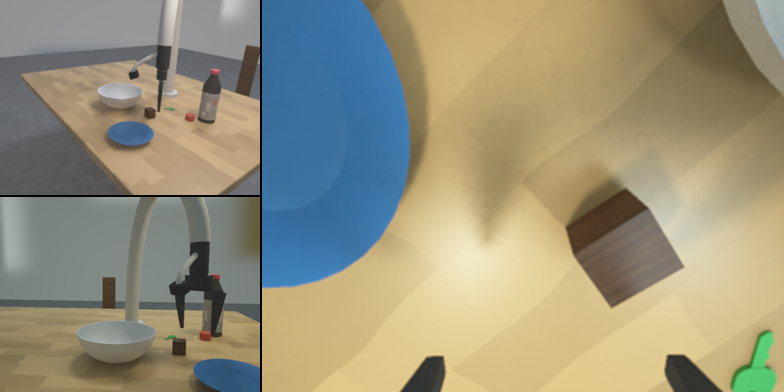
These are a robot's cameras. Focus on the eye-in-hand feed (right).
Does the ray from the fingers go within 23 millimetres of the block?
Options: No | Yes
No
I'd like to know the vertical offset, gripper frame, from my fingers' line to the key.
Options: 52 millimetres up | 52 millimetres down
52 millimetres down
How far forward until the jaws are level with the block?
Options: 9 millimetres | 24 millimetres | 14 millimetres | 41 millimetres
24 millimetres
